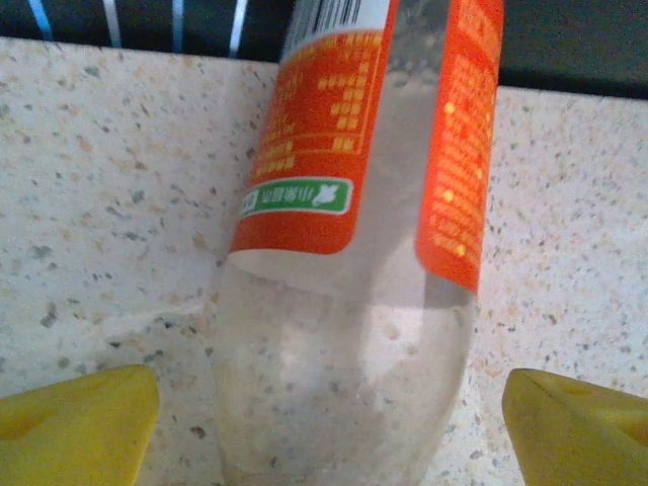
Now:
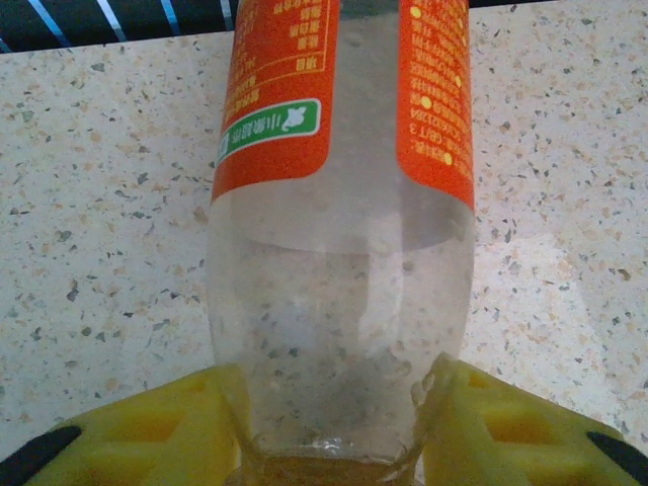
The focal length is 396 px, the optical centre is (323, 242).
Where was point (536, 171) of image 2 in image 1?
[492, 227]
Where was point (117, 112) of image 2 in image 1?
[112, 123]
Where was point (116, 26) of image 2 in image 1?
[114, 29]
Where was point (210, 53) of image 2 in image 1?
[214, 77]
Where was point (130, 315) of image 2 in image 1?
[117, 345]
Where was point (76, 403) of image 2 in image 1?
hidden
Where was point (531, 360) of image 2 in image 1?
[488, 392]
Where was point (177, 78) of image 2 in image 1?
[180, 97]
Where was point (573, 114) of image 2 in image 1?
[518, 183]
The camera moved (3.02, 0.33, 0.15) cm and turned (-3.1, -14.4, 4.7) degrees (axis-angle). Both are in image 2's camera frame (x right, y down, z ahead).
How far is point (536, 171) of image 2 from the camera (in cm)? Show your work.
Same point in image 1: (492, 227)
Lens distortion: small
Corrected for the turn = (492, 227) rotated by (3.1, 14.4, -4.7) degrees = (625, 181)
Shift in x = 625 − 536 = 89 px
Pixels from centre = 625 − 323 = 302 px
Depth = (focal length × move right − pixels from centre × move ahead) ÷ shift = (396 × 3.02 − 302 × 0.15) ÷ 89 = (1195.92 − 45.3) ÷ 89 = 1150.62 ÷ 89 = 12.9 cm
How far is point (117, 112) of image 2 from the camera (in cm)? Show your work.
Same point in image 1: (112, 123)
Lens distortion: small
Corrected for the turn = (112, 123) rotated by (3.1, 14.4, -4.7) degrees = (216, 124)
Shift in x = 216 − 117 = 99 px
Pixels from centre = 216 − 323 = -107 px
Depth = (focal length × move right − pixels from centre × move ahead) ÷ shift = (396 × 3.02 − (-107) × 0.15) ÷ 99 = (1195.92 − (-16.05)) ÷ 99 = 1211.97 ÷ 99 = 12.2 cm
